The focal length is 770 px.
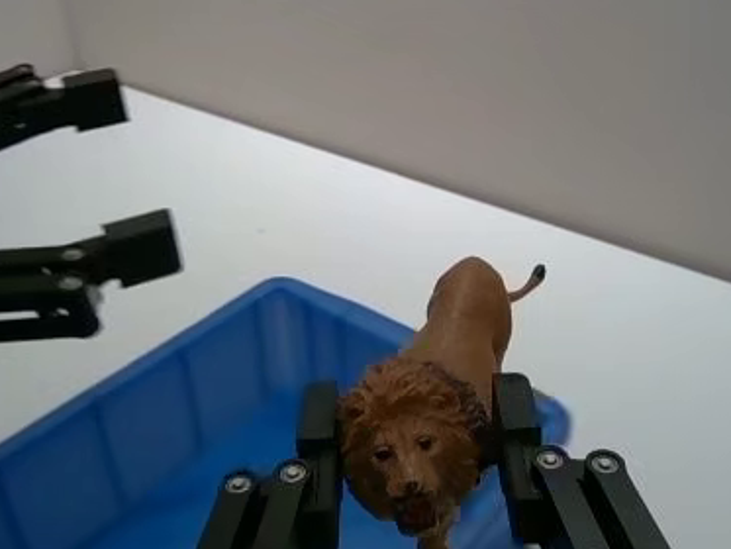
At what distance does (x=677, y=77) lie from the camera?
1.590 ft

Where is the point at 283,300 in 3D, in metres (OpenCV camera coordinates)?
(-0.043, 0.013, 0.414)

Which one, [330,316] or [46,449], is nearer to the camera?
[46,449]

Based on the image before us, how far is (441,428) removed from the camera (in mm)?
154

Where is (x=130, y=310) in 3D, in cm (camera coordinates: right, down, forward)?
(-15.8, 2.4, 52.9)

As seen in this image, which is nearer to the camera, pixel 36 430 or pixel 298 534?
pixel 298 534

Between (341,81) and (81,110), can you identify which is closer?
(81,110)

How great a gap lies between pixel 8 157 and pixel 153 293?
0.282m

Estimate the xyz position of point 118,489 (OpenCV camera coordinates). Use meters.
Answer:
(-0.115, 0.099, 0.373)

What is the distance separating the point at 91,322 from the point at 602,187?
436 millimetres

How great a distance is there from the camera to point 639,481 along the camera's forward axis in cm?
38.8

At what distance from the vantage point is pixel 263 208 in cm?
62.8

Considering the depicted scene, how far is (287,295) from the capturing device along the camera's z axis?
41.1 centimetres

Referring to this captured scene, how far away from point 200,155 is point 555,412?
1.582ft

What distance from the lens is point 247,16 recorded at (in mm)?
706

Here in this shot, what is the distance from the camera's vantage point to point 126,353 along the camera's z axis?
0.494 m

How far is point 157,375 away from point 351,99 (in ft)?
1.235

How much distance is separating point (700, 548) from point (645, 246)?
0.256 meters

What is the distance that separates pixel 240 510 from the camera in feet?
0.440

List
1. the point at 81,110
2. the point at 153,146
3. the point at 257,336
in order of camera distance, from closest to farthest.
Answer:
the point at 81,110 < the point at 257,336 < the point at 153,146

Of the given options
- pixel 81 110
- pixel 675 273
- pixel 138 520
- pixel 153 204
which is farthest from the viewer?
pixel 153 204

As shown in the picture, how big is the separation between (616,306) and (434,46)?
24.5 cm

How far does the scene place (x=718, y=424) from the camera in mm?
416
